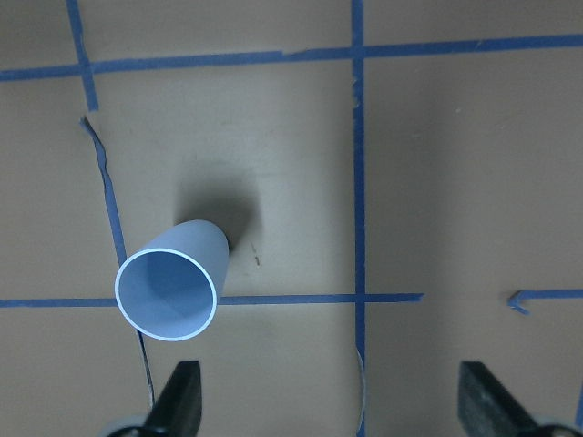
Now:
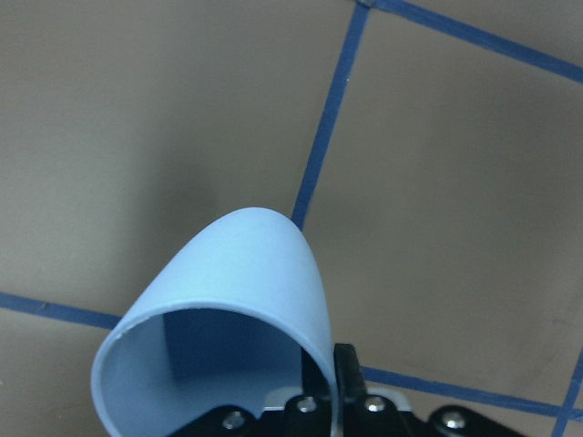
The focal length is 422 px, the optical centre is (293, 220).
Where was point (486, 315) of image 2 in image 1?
out of view
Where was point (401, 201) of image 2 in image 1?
out of view
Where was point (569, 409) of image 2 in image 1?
out of view
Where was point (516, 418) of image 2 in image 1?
out of view
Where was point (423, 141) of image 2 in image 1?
out of view
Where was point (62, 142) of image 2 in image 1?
out of view
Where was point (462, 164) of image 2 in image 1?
out of view
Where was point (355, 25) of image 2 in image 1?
out of view
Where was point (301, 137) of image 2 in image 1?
out of view
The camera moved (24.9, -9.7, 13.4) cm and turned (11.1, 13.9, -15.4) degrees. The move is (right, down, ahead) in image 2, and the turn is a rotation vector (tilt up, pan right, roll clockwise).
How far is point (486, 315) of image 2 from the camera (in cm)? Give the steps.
In image 1: out of view, so can't triangulate
Depth ~ 30.7 cm
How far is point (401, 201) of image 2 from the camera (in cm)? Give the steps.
In image 1: out of view, so can't triangulate
Depth ~ 28.6 cm
